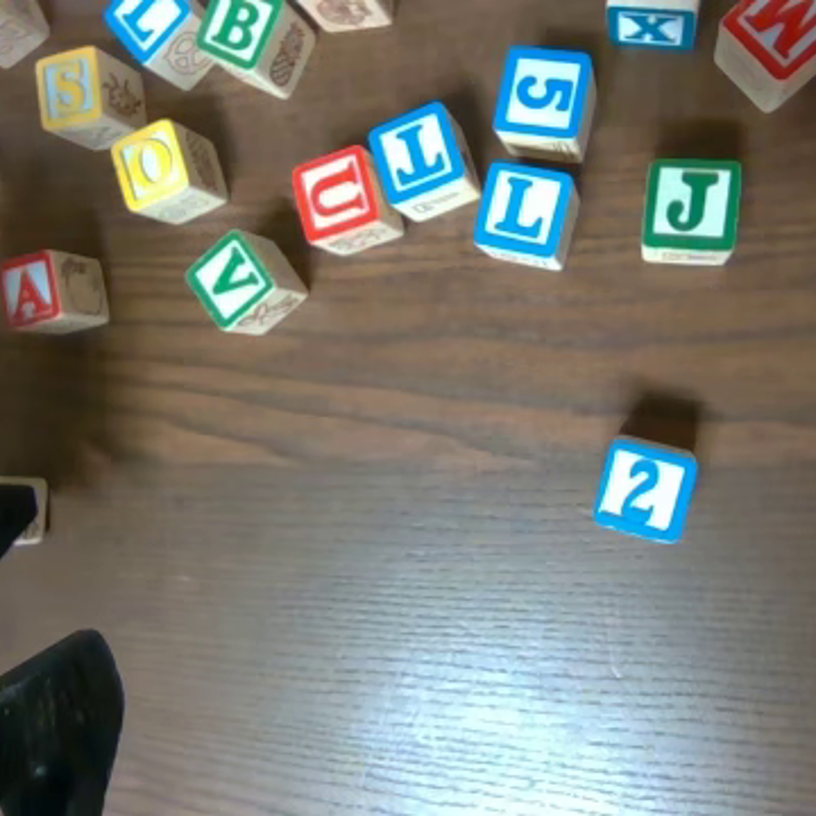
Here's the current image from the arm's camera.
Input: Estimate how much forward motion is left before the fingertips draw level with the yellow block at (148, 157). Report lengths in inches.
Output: Around 9.2 inches.
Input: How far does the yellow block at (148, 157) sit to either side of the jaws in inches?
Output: 5.1 inches left.
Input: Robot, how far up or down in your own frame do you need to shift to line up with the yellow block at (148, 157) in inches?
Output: 1.6 inches up.
